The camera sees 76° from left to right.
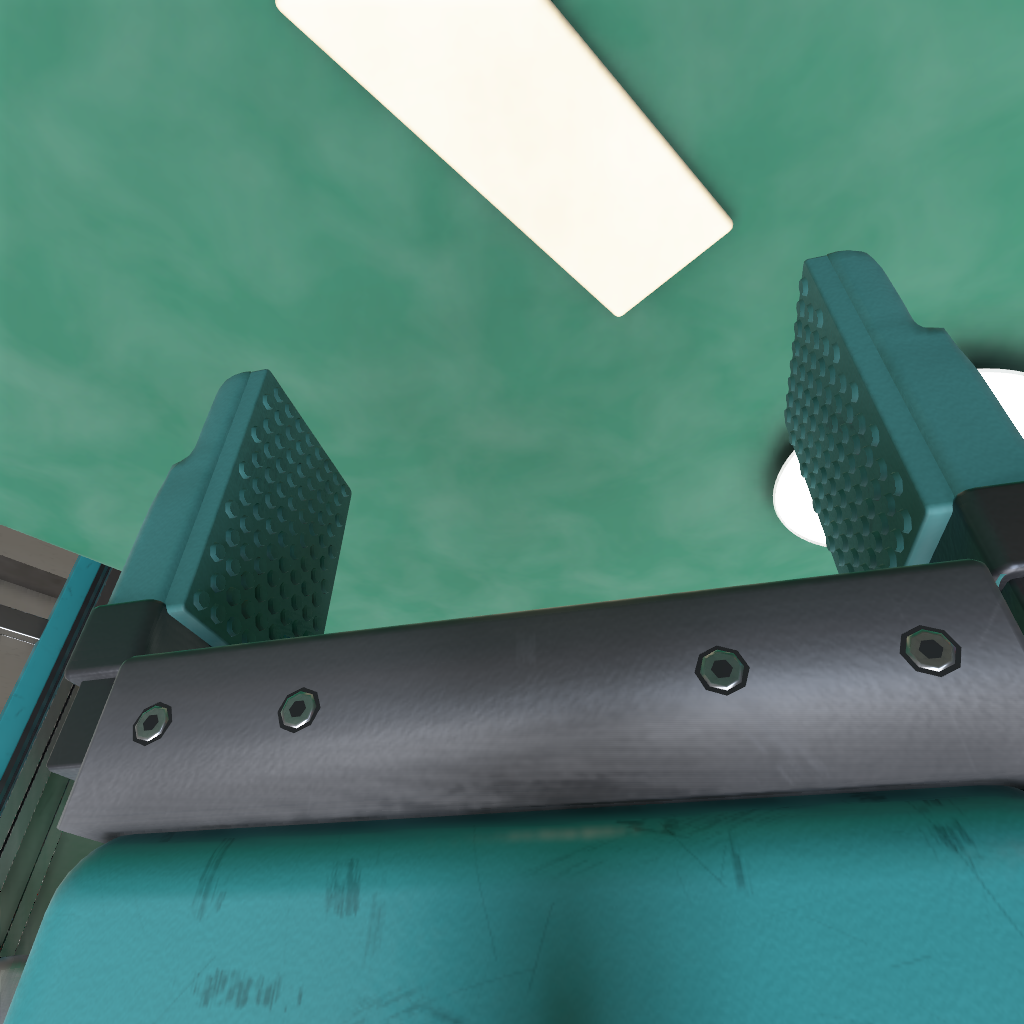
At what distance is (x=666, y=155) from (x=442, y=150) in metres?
0.07

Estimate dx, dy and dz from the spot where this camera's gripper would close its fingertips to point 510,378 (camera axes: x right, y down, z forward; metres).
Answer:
(-0.006, -0.032, 0.143)

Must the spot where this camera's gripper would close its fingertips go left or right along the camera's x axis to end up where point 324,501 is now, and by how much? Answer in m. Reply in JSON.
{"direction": "left", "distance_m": 0.044}

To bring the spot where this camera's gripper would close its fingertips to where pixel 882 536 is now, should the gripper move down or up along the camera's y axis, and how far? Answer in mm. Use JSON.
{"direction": "down", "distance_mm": 26}

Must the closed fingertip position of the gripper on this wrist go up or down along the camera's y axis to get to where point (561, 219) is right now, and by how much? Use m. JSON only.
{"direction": "up", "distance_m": 0.072}

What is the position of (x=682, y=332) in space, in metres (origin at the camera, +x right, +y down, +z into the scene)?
(0.066, -0.069, 0.254)

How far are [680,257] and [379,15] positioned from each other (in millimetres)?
114

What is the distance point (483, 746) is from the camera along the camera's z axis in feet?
0.20

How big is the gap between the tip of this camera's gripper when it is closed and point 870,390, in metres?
0.06

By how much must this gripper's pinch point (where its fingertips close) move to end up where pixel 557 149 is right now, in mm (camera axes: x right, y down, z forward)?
(9, -85, 67)

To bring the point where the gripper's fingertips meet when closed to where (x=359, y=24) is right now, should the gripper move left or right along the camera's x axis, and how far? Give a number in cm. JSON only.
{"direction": "left", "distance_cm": 4.5}

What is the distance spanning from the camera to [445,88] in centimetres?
18.3

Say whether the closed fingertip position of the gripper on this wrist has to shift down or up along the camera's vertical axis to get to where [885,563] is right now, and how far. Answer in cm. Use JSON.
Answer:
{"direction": "down", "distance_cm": 3.0}

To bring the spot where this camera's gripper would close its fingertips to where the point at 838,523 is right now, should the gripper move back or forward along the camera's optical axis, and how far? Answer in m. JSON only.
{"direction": "back", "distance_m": 0.022}

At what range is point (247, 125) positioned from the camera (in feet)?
0.64

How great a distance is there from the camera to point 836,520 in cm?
10.6

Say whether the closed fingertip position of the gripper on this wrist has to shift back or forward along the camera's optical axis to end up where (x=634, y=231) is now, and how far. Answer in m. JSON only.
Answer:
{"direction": "forward", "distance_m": 0.087}

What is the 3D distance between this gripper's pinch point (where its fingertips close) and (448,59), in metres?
0.11

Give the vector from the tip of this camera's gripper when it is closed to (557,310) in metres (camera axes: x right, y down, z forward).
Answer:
(0.012, -0.053, 0.117)

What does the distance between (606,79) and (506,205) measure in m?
0.04
